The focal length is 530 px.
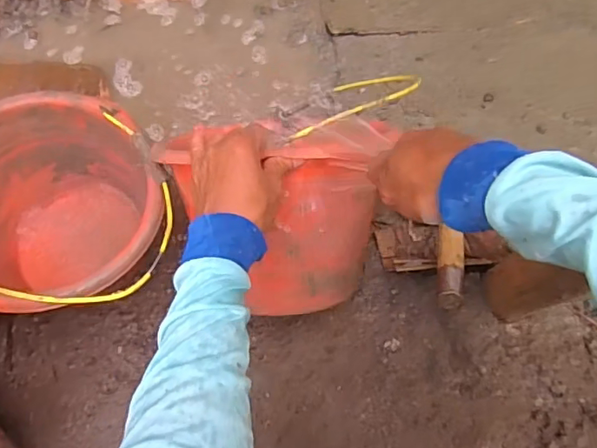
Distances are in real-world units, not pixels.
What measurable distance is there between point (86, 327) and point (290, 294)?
0.33 meters

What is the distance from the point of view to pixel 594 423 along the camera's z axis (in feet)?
1.97

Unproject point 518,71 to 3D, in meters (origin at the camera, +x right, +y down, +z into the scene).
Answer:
(0.358, -0.249, 0.855)

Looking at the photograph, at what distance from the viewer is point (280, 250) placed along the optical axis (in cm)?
55.3

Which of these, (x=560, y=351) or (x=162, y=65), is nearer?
(x=560, y=351)

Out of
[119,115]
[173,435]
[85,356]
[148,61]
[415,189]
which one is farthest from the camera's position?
[148,61]

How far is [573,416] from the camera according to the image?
0.61 meters

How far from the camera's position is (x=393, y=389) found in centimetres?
62.3

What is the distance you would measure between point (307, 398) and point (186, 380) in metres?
0.32

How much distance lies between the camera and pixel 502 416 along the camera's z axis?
0.61 meters

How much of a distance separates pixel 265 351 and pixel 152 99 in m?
0.46

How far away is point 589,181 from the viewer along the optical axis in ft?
0.96

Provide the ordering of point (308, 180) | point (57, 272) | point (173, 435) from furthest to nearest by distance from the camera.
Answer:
point (57, 272) → point (308, 180) → point (173, 435)

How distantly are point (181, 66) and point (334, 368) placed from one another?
55.5cm

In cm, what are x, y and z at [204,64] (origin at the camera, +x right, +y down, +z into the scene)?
(-16.0, -27.2, 88.4)

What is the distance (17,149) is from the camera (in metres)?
0.69

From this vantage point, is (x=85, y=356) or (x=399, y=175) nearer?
(x=399, y=175)

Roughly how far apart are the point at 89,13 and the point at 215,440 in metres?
0.83

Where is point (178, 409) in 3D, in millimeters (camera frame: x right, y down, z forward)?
(-74, 114, 331)

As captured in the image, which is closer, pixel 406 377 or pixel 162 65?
pixel 406 377

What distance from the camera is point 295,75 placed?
0.86 m

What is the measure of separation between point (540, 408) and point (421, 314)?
0.538 feet

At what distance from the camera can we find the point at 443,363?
650 millimetres
